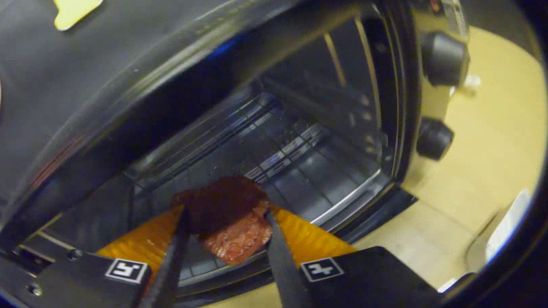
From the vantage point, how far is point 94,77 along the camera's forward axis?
0.269 m

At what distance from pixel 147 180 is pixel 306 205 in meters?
0.203

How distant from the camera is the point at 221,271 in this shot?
142mm

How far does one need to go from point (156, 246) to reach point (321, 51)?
0.512ft

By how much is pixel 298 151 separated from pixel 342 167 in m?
0.049

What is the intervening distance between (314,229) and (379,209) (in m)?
0.071

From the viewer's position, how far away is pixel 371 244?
0.508 ft

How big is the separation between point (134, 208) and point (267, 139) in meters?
0.182

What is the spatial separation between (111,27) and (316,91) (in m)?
0.383

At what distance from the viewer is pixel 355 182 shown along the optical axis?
6.29 inches

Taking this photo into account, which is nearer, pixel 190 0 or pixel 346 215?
pixel 346 215

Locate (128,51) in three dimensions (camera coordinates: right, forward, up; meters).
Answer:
(-0.255, 0.282, 0.206)

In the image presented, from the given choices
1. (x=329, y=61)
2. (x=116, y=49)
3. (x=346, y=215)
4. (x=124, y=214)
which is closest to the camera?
(x=329, y=61)

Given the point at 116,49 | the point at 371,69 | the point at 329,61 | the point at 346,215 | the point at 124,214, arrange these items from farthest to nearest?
1. the point at 116,49
2. the point at 124,214
3. the point at 346,215
4. the point at 329,61
5. the point at 371,69

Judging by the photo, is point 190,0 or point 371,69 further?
point 190,0

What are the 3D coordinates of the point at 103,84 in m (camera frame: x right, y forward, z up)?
(-0.305, 0.285, 0.136)

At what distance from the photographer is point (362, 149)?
168mm

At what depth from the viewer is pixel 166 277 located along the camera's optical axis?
0.069 m

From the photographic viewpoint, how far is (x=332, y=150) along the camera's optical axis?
191mm

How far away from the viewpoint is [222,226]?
0.437ft

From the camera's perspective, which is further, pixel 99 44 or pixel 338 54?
pixel 99 44

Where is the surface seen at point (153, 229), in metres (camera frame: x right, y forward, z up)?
(-0.066, 0.105, -0.054)

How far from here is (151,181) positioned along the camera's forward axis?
245 mm
